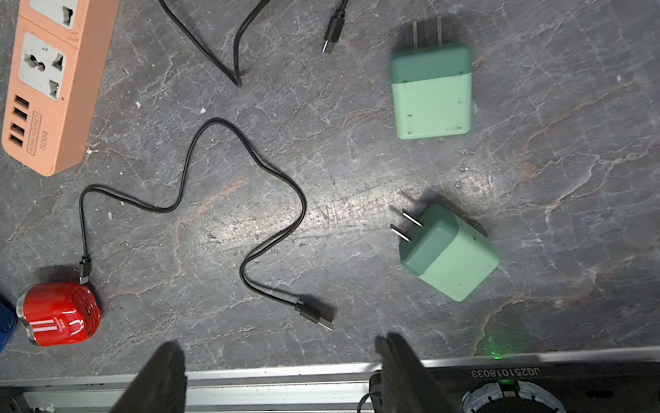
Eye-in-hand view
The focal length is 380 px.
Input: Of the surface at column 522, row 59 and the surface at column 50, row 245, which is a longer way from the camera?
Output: The surface at column 50, row 245.
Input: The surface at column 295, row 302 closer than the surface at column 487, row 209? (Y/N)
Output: N.
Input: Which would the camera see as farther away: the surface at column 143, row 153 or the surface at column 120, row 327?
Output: The surface at column 120, row 327.
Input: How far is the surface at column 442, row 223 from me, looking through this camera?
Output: About 24.6 cm.
